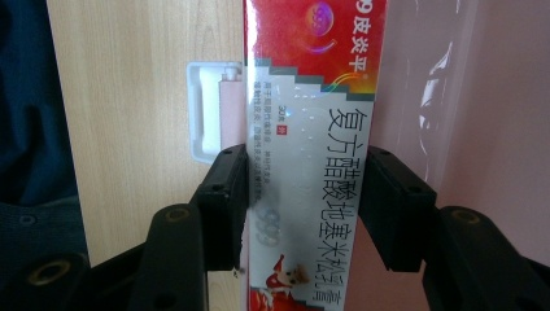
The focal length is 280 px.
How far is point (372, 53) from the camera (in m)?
0.08
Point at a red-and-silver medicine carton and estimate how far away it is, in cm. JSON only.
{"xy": [314, 39], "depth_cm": 8.1}
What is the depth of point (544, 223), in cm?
24.8
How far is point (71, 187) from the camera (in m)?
0.29
